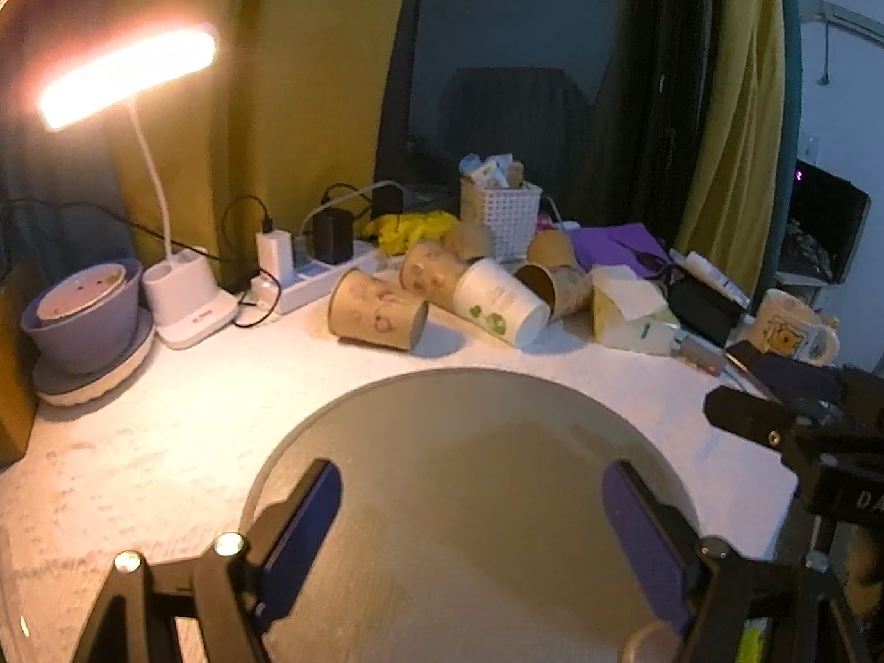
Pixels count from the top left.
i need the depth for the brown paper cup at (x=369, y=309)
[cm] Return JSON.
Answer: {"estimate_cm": 35.1}
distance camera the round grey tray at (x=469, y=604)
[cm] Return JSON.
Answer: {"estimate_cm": 18.8}
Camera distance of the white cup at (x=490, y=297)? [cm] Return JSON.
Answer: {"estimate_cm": 38.4}
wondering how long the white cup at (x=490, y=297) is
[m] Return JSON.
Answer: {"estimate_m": 0.097}
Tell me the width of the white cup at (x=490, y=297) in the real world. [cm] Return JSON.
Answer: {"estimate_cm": 6.0}
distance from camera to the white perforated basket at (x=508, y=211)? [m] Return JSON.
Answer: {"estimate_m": 0.536}
